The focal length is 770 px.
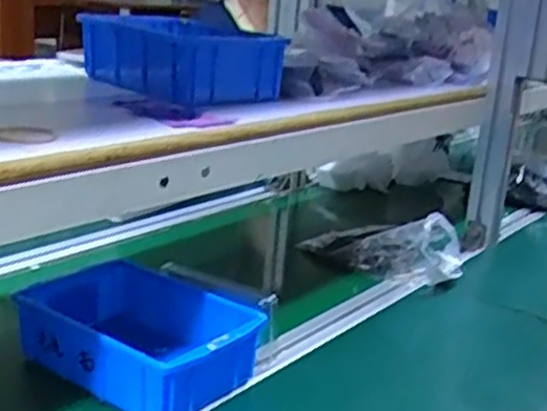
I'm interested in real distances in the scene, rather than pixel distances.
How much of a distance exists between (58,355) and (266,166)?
28.39 inches

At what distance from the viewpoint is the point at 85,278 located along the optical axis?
780mm

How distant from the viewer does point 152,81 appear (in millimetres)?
769

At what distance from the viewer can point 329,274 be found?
3.548ft

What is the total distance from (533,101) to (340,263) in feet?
2.55

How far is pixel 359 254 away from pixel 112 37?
40.3 cm

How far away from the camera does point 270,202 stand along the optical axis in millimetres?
1264

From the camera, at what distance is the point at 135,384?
0.62m

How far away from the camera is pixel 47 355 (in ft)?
2.29

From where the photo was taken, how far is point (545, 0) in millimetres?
1068

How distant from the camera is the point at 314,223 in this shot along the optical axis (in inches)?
52.36

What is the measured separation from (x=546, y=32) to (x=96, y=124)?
64.6 cm

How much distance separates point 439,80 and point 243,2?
1.00 m

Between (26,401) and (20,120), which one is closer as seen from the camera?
(26,401)

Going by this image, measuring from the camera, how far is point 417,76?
3.352ft

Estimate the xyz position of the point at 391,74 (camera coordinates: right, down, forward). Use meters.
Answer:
(0.160, -0.178, 1.046)

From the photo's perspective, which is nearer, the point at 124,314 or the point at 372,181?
the point at 124,314

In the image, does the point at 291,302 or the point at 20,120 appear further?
the point at 291,302

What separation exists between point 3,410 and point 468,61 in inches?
34.65

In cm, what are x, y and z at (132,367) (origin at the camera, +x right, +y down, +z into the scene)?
(-11.3, 13.0, 62.3)

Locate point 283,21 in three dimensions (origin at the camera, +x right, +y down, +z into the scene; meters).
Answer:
(0.018, -0.300, 1.270)

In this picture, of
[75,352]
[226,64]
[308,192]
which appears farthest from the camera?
[308,192]

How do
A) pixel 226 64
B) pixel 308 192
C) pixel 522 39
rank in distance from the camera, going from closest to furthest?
pixel 226 64 < pixel 522 39 < pixel 308 192
